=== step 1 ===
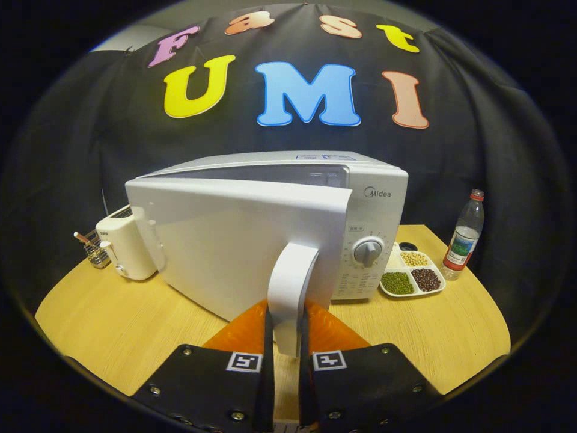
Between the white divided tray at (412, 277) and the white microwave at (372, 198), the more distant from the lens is the white divided tray.
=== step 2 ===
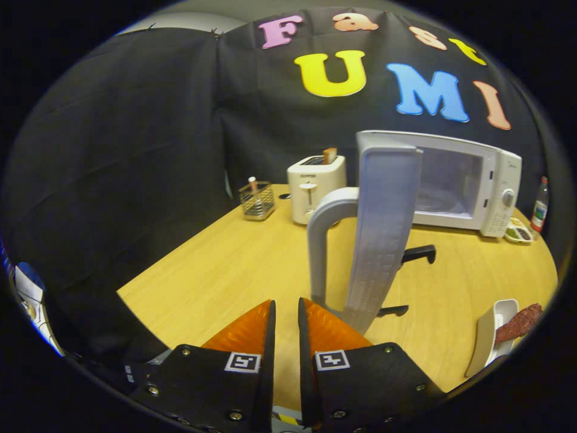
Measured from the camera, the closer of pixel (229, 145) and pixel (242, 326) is pixel (242, 326).
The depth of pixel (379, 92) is 22.8 in.
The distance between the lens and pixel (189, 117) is 27.8 in.
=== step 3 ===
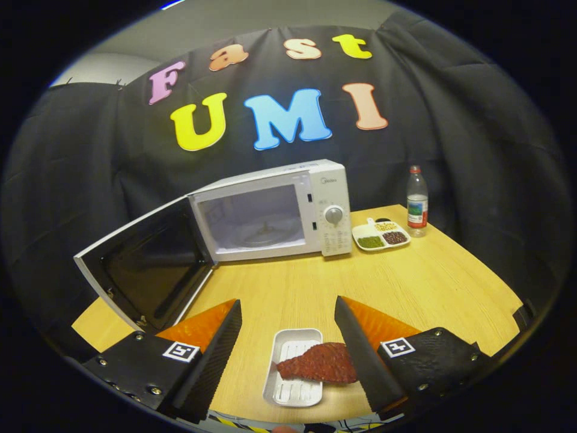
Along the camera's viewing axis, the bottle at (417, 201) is 17.2 in out.
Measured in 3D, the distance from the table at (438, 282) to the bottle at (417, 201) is 9.7 in.
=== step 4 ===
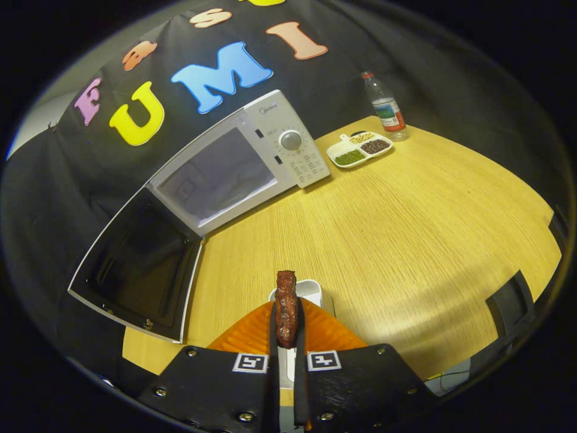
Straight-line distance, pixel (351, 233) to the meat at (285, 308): 8.2 in.
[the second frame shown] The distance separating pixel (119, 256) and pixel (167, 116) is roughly 26.5 in.
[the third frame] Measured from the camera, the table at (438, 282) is 11.4 in away.
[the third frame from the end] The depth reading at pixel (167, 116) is 23.9 in.
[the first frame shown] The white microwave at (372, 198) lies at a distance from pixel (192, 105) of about 28.4 in.
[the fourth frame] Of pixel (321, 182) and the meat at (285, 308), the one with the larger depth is pixel (321, 182).
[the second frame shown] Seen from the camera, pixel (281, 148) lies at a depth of 34.0 in.
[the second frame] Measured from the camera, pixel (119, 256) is 20.5 in away.
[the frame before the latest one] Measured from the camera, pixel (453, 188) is 24.9 in away.
